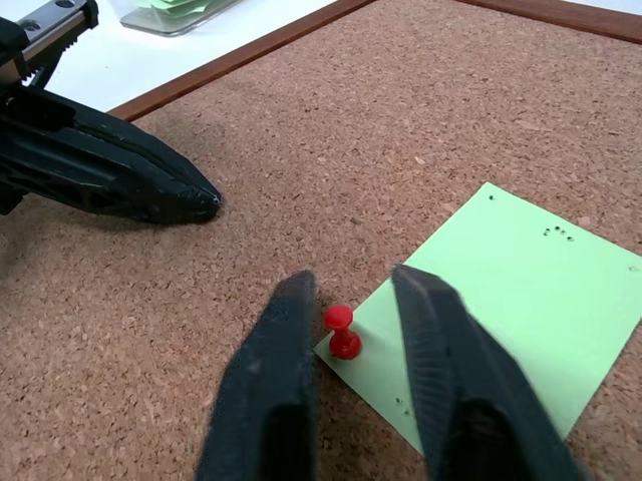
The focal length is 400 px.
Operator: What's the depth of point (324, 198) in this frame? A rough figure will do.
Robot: 14 centimeters.
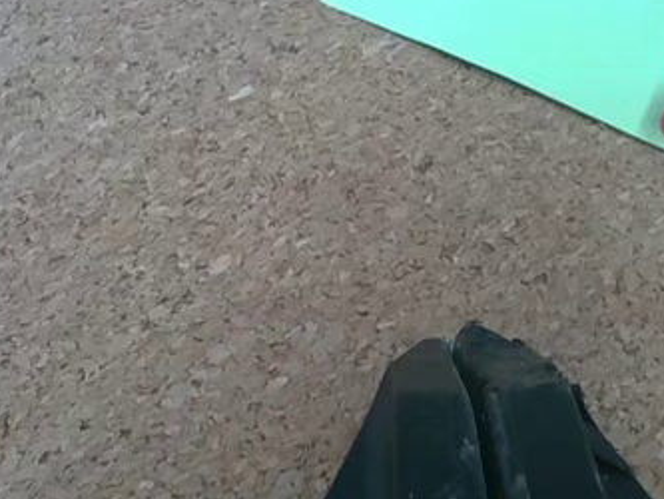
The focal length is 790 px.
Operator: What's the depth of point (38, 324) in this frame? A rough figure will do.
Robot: 11 centimeters.
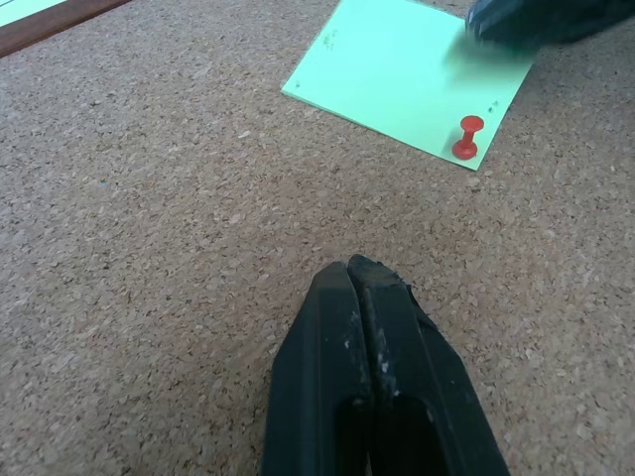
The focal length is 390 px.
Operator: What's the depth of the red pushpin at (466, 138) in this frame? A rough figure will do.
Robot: 12 centimeters.
